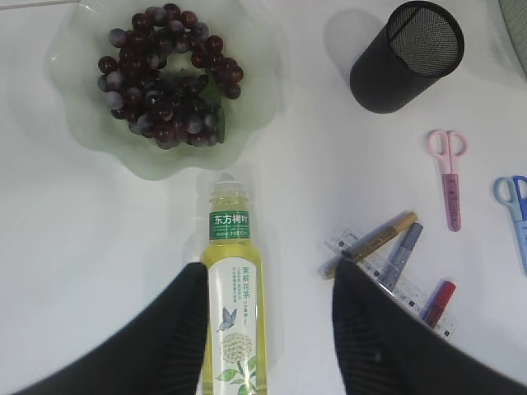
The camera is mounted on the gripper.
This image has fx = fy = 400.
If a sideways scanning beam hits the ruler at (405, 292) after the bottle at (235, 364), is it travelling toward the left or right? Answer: right
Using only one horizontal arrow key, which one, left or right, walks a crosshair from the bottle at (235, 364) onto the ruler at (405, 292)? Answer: right
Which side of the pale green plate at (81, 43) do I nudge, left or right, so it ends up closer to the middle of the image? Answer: left
